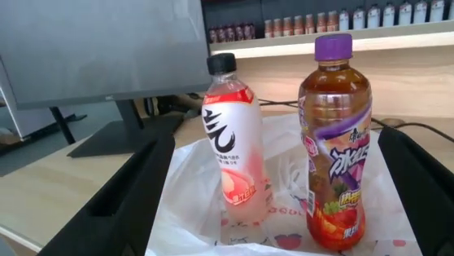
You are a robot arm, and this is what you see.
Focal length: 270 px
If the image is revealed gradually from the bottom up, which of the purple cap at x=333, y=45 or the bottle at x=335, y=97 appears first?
The bottle
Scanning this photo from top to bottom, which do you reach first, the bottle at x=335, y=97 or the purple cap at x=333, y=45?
The purple cap
